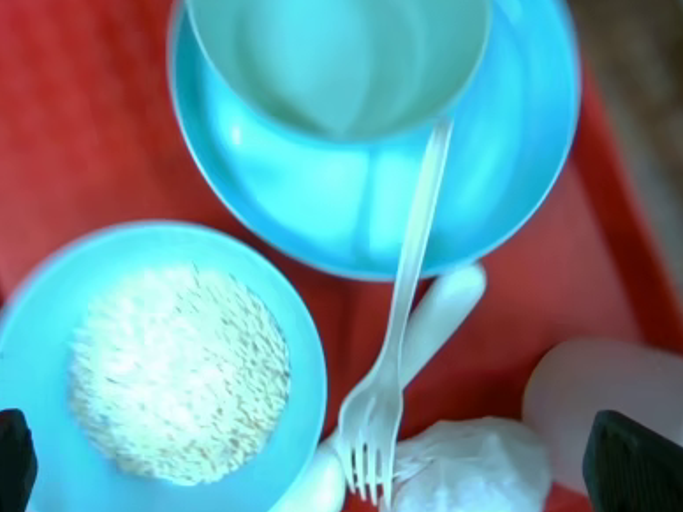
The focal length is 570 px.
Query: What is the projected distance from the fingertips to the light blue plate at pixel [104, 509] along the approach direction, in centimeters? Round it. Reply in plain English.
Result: Looking down the gripper's axis, the fingertips are behind the light blue plate at pixel [104, 509] by 8 cm.
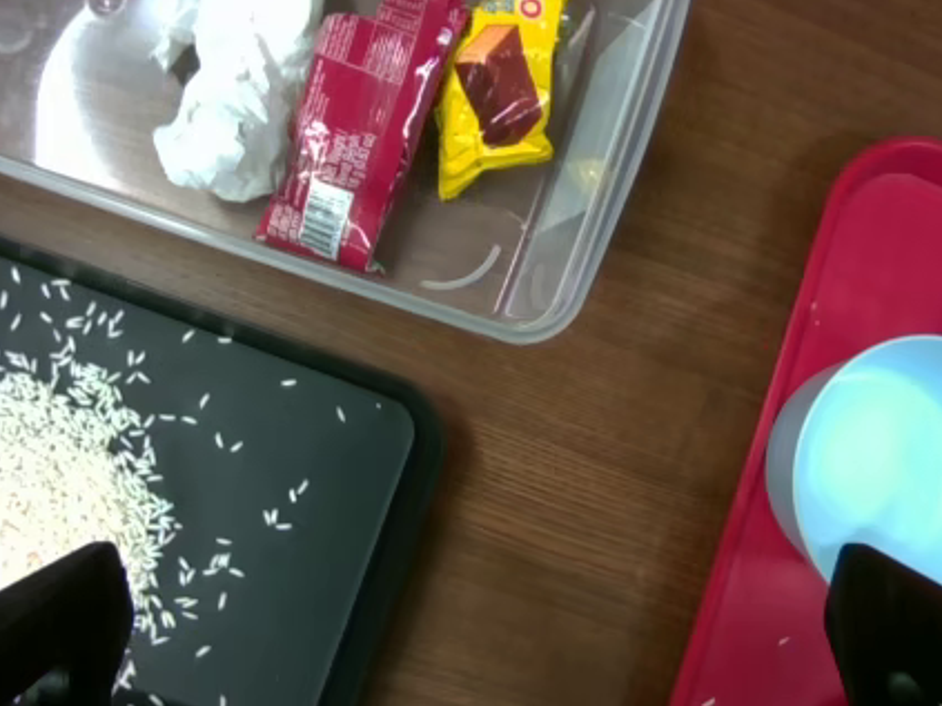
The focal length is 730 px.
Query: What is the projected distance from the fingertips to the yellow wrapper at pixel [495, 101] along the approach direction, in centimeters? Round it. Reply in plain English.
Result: Looking down the gripper's axis, the fingertips are behind the yellow wrapper at pixel [495, 101] by 22 cm.
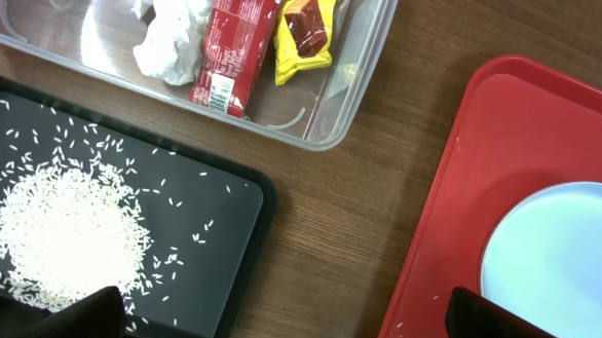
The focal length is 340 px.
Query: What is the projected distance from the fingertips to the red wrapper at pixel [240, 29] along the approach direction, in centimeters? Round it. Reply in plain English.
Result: Looking down the gripper's axis, the fingertips are behind the red wrapper at pixel [240, 29] by 20 cm.
